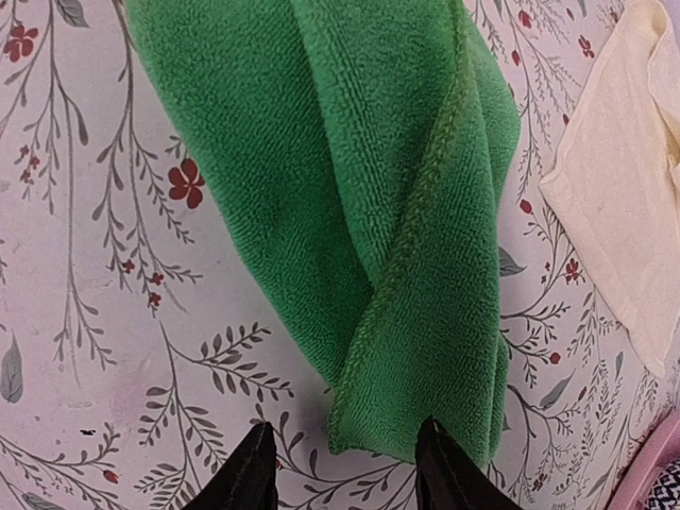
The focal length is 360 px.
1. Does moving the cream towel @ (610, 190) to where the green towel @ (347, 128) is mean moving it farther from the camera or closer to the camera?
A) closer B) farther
A
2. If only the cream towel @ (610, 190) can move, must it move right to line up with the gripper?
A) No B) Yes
A
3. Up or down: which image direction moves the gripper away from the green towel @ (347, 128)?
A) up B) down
B
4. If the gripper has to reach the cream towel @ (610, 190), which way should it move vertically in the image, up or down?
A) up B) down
A
